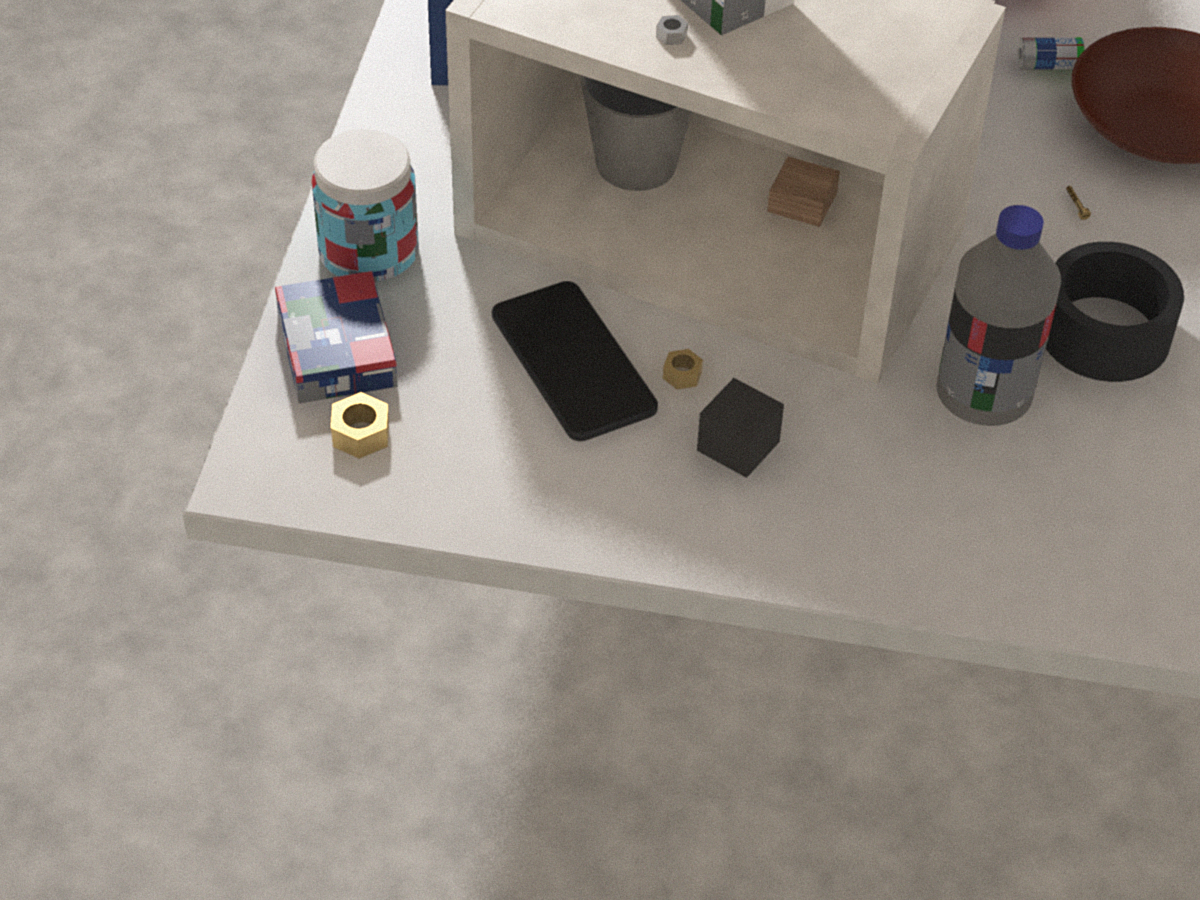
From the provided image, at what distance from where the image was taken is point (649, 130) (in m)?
1.720

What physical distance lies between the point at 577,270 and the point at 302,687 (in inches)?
34.37

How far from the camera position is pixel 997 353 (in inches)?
62.82

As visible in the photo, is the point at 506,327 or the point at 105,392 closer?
the point at 506,327

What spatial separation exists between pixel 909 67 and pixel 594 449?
34.1cm

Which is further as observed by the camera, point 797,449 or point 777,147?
point 777,147

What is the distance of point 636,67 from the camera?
1.574m

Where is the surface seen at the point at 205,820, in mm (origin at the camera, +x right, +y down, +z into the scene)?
(-400, 375, 2350)

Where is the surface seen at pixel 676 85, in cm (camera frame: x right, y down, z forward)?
(5.2, -24.6, 156.3)

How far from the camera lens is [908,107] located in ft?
5.093

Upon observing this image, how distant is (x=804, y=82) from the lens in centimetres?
156.7

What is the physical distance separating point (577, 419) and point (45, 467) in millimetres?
1192

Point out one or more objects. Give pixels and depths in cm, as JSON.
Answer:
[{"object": "block", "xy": [803, 191], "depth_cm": 174.6}]

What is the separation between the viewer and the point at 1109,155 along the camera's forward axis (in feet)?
6.052

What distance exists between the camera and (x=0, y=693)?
8.028ft

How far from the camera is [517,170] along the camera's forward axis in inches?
70.56

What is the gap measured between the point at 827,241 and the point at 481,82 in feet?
0.949

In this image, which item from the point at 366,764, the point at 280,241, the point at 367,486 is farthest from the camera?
the point at 280,241
